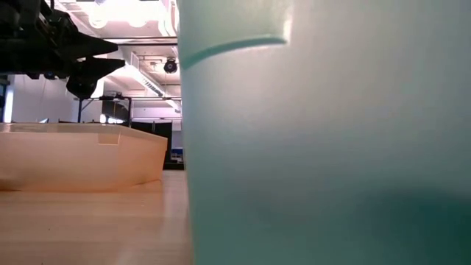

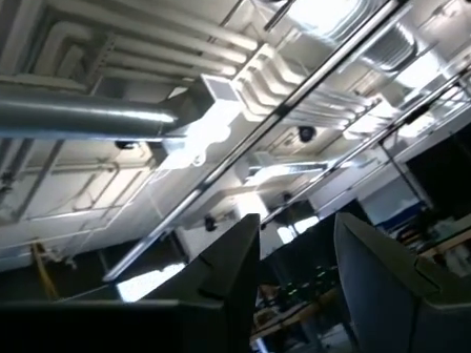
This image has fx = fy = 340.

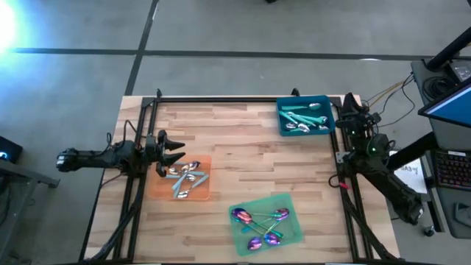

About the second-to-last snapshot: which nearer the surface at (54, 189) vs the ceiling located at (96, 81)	the ceiling located at (96, 81)
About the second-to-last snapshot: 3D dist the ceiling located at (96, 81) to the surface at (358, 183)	3.76m
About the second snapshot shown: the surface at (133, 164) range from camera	4.06m
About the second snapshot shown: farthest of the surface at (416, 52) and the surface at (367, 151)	the surface at (367, 151)
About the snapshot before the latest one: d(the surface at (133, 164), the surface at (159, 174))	0.33m
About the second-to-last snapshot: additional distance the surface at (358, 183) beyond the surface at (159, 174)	0.76m
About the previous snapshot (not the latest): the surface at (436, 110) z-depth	4.44m
